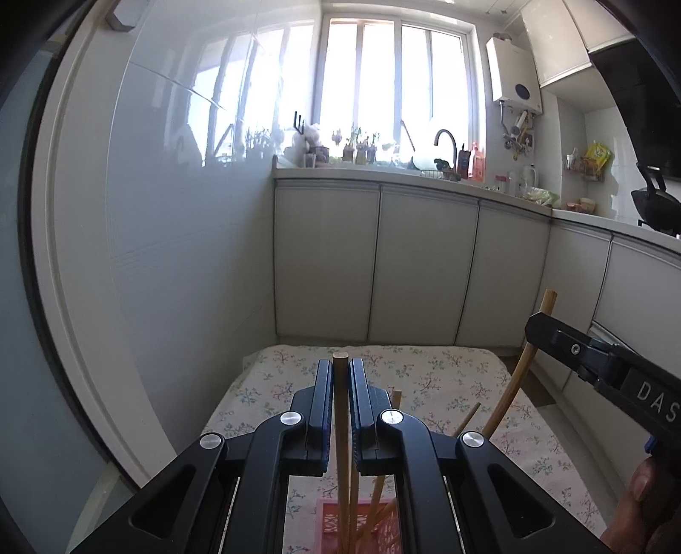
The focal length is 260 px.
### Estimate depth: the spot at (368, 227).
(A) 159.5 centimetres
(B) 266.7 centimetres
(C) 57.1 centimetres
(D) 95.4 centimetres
D

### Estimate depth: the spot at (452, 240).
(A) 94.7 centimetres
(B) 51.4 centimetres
A

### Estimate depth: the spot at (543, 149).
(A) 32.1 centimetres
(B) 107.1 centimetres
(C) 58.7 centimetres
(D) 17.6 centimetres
B

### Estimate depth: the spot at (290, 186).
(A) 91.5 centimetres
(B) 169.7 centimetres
A

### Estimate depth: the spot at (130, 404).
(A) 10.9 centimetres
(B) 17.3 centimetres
B

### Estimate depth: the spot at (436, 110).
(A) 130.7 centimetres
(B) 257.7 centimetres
A

